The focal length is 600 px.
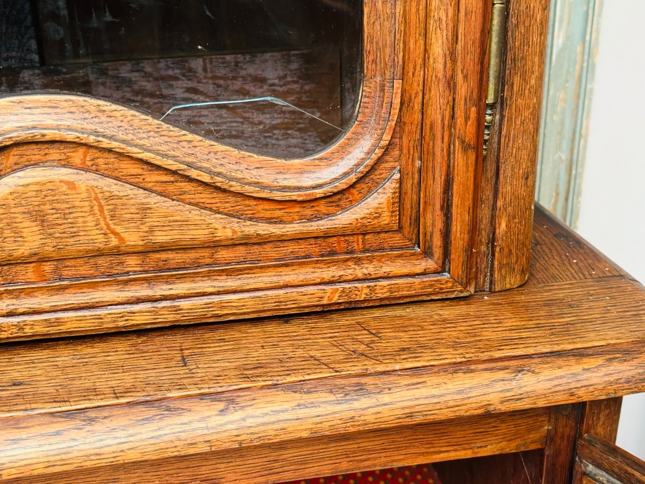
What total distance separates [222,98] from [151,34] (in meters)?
0.07

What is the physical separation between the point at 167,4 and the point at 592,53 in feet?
2.18

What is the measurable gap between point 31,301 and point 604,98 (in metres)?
0.81

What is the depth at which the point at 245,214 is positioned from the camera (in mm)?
495

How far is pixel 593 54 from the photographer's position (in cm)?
87

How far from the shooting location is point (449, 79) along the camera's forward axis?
48 centimetres

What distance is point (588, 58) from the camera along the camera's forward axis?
877 millimetres

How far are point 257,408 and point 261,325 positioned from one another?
10 cm

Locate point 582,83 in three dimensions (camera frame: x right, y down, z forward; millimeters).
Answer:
(389, -237, 891)

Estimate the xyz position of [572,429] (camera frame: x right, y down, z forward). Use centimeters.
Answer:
(22, 17, 53)

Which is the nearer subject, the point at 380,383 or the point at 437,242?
the point at 380,383

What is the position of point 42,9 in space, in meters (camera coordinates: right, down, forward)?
(-0.21, -0.17, 0.45)

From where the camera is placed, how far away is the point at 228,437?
426 millimetres

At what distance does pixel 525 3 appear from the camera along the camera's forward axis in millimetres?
469

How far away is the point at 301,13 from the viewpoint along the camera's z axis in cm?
47

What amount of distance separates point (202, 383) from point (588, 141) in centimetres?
74

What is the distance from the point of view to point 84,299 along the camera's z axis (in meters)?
0.49

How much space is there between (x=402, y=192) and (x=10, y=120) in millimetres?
311

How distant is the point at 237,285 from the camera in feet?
1.67

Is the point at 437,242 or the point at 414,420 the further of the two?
the point at 437,242
